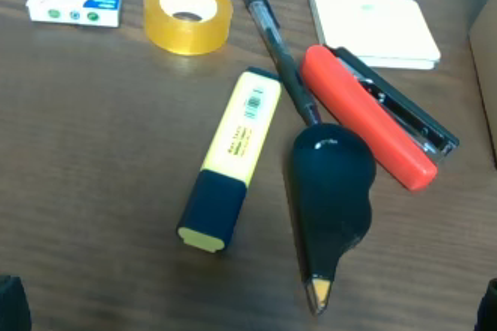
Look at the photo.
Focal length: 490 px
Seen through the front of a slide of this image, which side holds the white eraser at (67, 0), right or left? -> left
Someone named the side of the yellow tape roll that the white eraser is on and got it right. Which side did they name, right or left? -> left
